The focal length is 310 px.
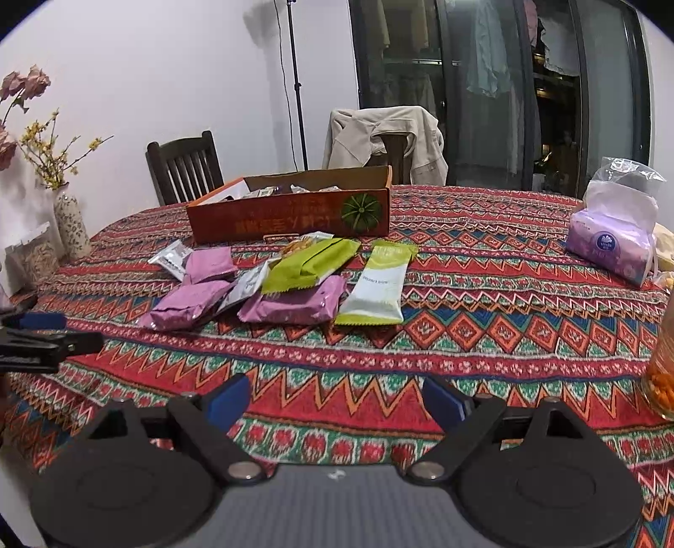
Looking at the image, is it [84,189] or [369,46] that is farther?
[369,46]

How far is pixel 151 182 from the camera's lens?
91.1 cm

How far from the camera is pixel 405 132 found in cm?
115.4

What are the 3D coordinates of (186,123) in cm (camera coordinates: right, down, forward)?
(-62.8, -75.1, 103.0)

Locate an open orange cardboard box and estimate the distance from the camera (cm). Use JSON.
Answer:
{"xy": [291, 217], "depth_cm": 43.5}

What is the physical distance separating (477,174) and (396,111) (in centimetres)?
128.5

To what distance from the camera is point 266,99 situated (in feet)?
5.439

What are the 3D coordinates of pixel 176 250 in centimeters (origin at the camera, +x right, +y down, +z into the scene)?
(-23.4, -7.8, 40.6)

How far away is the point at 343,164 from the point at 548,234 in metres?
1.046

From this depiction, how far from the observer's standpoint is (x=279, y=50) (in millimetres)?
1495

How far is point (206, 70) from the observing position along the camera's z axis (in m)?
1.057

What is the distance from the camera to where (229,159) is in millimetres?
1393

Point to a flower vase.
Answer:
(70,224)

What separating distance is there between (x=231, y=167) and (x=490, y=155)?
6.299ft

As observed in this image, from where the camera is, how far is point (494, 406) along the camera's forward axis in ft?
0.272

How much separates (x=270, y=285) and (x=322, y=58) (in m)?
1.953

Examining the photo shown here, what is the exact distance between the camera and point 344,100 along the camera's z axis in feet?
5.447

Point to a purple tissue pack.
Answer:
(611,245)

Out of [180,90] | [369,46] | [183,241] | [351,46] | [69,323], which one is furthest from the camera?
[369,46]

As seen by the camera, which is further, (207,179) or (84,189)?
(207,179)
